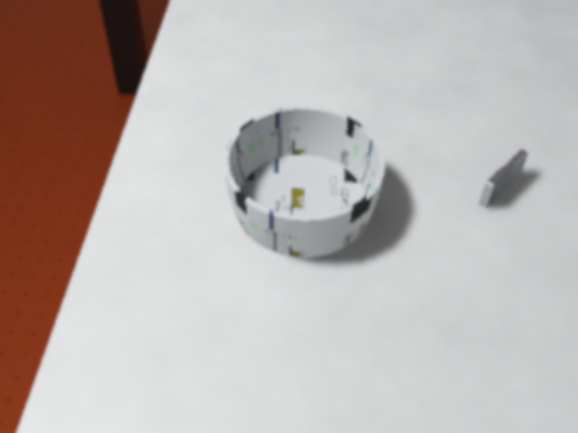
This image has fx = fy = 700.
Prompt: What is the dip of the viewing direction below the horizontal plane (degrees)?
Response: 50

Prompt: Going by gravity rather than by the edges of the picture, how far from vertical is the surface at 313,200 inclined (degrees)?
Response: 90

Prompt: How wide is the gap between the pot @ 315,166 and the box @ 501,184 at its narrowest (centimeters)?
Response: 8.6

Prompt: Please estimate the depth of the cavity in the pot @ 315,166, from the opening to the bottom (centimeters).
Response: 5.0

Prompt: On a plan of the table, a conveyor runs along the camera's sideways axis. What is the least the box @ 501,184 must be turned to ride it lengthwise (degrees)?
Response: 46

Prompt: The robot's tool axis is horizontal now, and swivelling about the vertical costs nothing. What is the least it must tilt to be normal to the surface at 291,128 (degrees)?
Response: 5

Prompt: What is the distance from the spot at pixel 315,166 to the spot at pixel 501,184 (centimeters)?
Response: 15.7

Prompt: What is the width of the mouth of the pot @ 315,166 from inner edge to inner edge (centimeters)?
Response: 12.0

